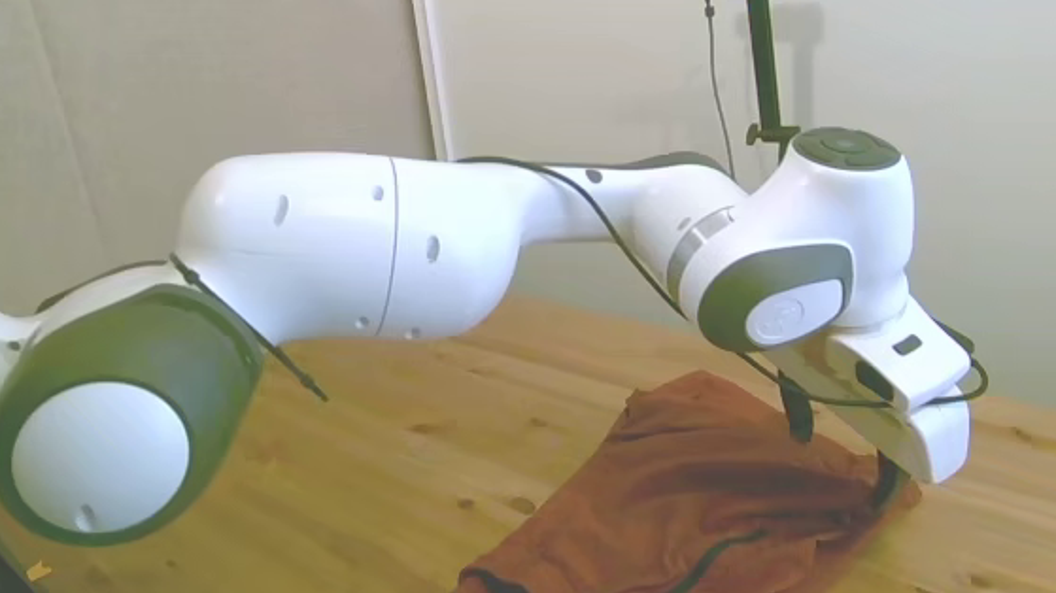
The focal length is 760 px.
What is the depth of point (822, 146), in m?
0.501
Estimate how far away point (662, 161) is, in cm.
59.4
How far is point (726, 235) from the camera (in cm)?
50.3
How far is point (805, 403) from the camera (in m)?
0.686
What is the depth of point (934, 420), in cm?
52.3
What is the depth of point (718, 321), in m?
0.496
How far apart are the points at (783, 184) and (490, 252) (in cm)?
21.7
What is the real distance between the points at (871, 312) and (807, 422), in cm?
21.2
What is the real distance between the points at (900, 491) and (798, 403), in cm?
10.2
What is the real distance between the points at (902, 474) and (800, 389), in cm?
10.0
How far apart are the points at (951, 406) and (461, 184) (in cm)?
38.5
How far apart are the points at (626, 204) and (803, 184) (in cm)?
13.2
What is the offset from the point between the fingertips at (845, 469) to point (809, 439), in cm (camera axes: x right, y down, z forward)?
-1.9, -1.7, 3.0
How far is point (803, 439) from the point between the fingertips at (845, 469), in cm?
4.2
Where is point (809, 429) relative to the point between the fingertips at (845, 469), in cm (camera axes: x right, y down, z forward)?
-2.2, -2.8, 2.4
